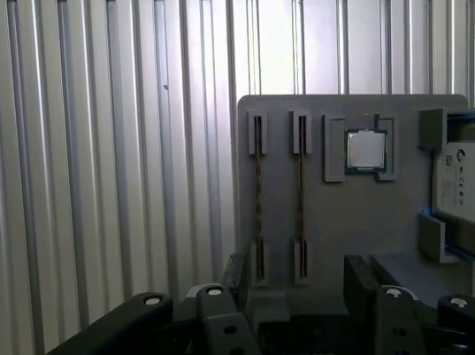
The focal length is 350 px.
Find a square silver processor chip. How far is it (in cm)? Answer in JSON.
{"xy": [365, 143], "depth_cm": 29.5}
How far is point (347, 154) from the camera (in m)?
0.296
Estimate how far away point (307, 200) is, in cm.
30.6
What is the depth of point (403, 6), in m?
0.310
